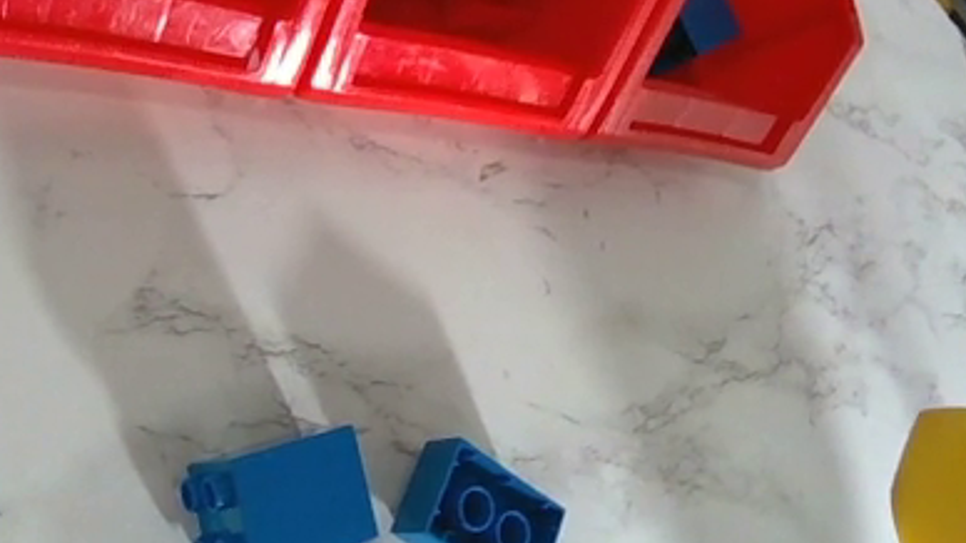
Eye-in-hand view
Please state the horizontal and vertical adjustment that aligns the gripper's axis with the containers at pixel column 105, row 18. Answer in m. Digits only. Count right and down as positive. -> [-0.084, 0.027]
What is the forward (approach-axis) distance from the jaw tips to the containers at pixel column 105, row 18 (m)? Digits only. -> 0.178
